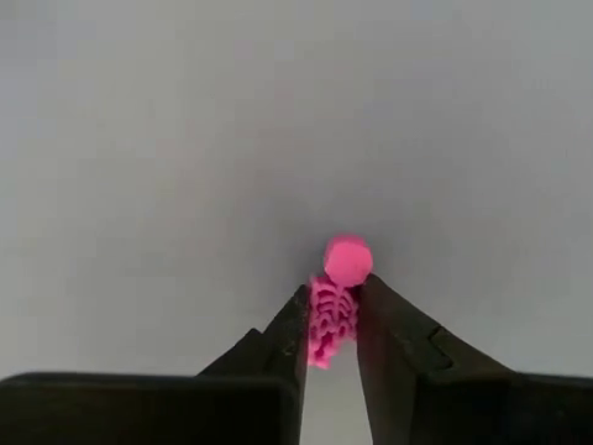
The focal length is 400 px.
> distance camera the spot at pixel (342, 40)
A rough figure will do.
About 0.10 metres.
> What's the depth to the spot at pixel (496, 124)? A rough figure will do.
About 0.10 metres.
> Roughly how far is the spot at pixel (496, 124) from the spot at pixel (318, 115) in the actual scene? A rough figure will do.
About 0.04 metres.
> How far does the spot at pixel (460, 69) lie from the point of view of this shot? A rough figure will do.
About 0.10 metres.
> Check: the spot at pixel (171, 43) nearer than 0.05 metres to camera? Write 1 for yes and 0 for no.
0
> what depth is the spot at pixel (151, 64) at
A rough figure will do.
About 0.10 metres.
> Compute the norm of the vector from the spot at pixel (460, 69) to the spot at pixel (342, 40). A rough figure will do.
About 0.03 metres.
